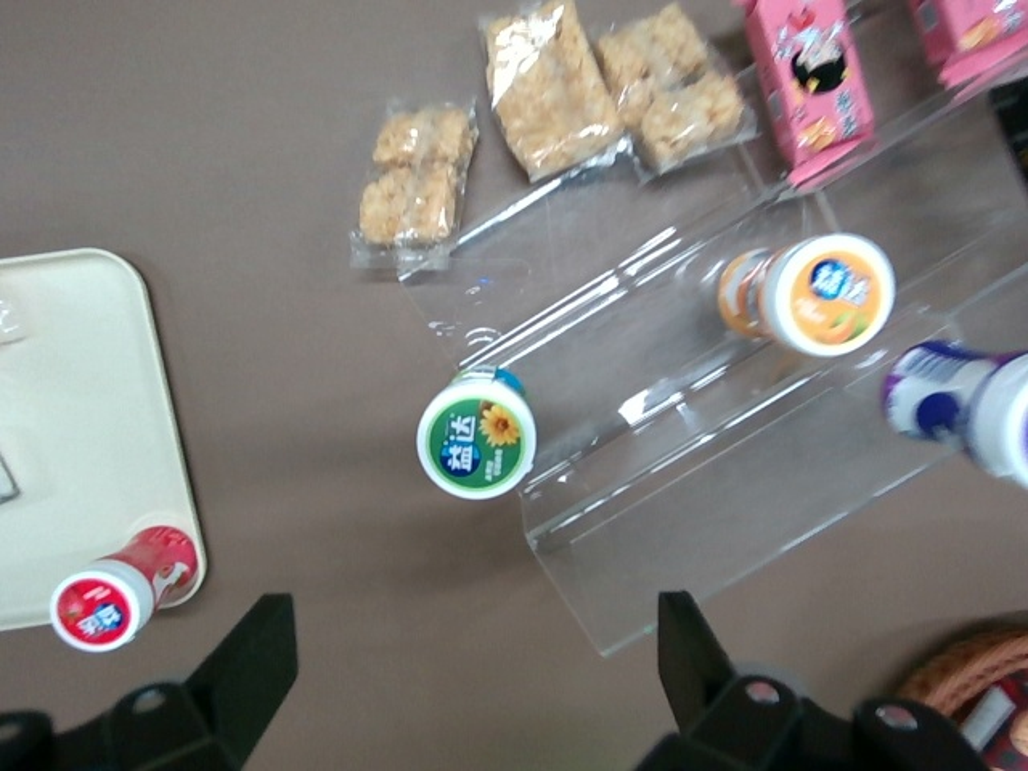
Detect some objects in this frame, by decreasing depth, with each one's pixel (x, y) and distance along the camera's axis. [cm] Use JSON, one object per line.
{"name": "white tray", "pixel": [89, 434], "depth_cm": 45.1}
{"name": "brown wicker basket", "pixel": [964, 670], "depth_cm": 43.6}
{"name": "red bottle white cap", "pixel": [103, 606], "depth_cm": 38.4}
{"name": "pink snack package", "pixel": [810, 76], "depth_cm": 36.2}
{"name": "purple labeled bottle", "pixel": [940, 391], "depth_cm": 26.7}

